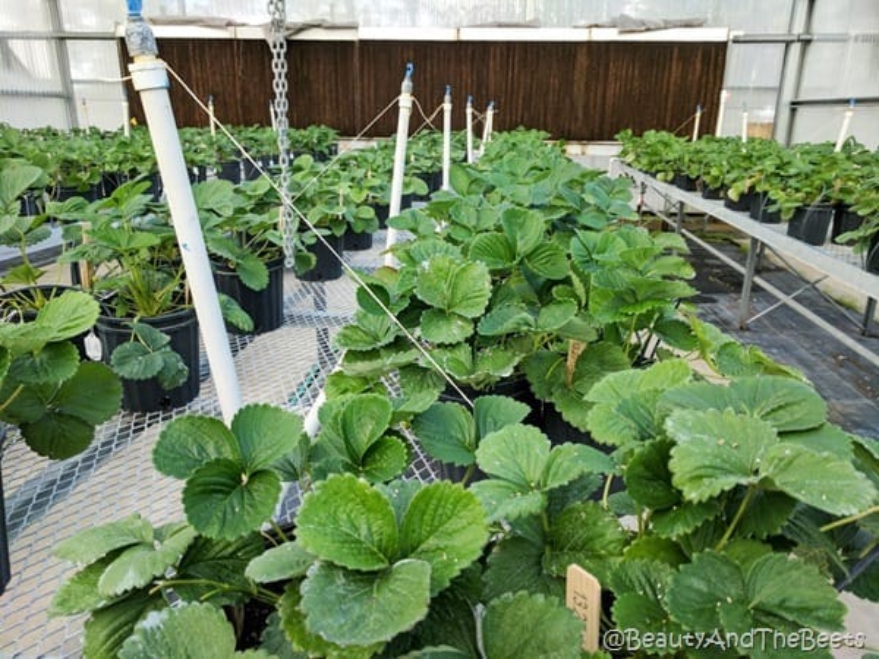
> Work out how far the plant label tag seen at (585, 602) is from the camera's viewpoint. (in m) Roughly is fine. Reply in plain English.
The camera is separated from the plant label tag seen at (585, 602) by 0.69 meters.
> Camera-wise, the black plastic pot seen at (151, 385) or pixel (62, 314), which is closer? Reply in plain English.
Looking at the black plastic pot seen at (151, 385) and pixel (62, 314), what sits nearer the lens is pixel (62, 314).
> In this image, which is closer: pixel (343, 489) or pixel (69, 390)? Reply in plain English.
Comparing pixel (343, 489) with pixel (69, 390), the nearer to the camera is pixel (343, 489).
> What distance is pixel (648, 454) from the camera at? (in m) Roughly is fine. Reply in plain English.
The range from the camera to pixel (648, 454) is 0.70 meters.
